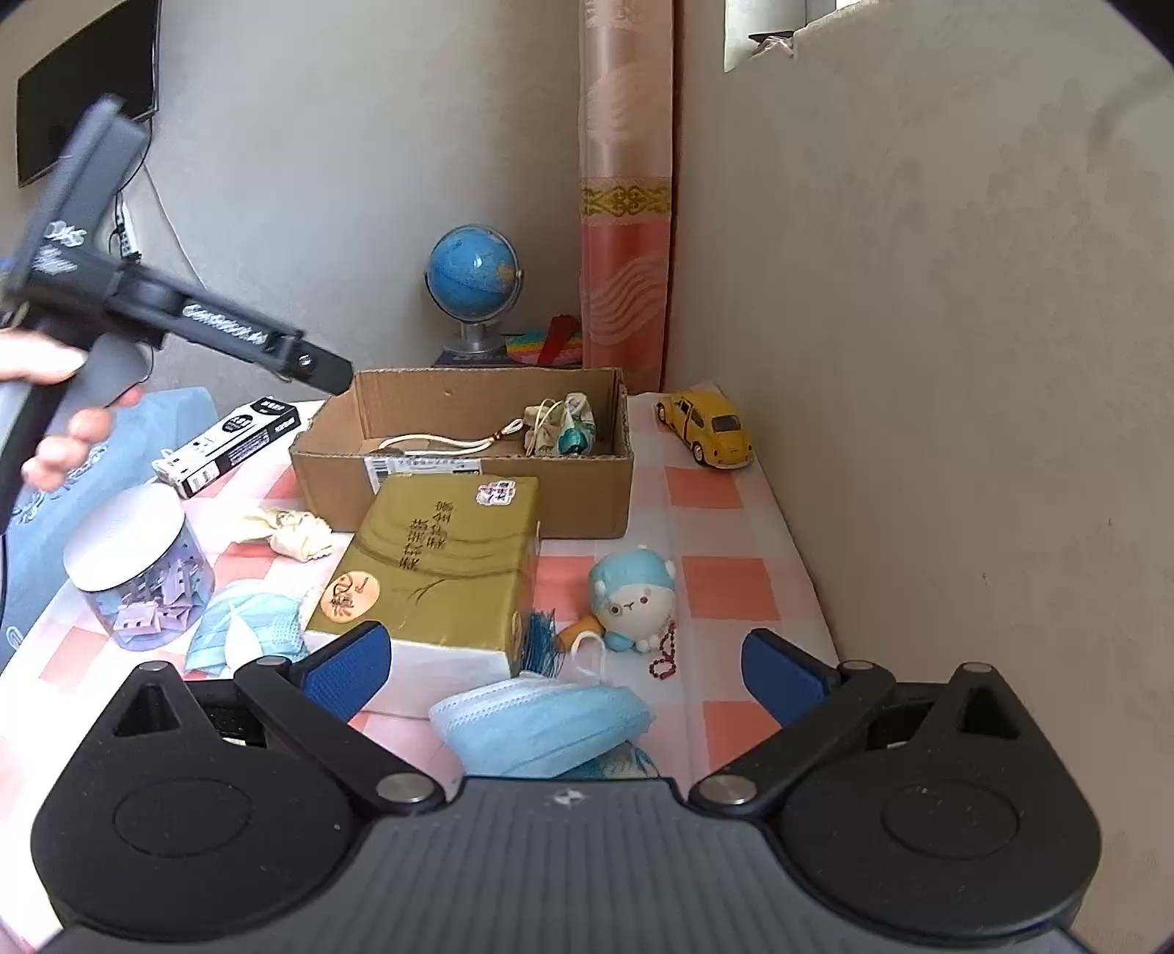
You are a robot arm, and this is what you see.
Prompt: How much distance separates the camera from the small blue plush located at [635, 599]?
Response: I'd estimate 26.9 cm.

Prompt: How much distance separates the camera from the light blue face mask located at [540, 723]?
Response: I'd estimate 20.1 cm.

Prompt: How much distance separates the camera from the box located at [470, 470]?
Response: I'd estimate 32.8 cm.

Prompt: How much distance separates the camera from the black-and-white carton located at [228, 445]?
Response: I'd estimate 44.7 cm.

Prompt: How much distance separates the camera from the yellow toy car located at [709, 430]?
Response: I'd estimate 42.9 cm.

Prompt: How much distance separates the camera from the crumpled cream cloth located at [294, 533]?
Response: I'd estimate 32.9 cm.

